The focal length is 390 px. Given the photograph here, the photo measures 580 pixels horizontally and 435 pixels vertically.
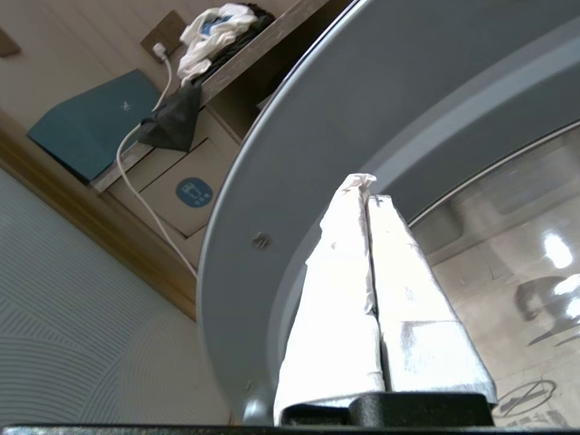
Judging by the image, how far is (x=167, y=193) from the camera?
1.12 meters

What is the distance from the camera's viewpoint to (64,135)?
3.703ft

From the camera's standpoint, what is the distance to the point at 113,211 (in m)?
1.17

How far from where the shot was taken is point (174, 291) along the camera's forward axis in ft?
3.90

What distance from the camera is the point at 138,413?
963mm

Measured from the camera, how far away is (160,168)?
1084 millimetres

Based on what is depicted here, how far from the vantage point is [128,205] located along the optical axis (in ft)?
3.81

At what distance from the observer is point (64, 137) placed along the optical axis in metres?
1.13
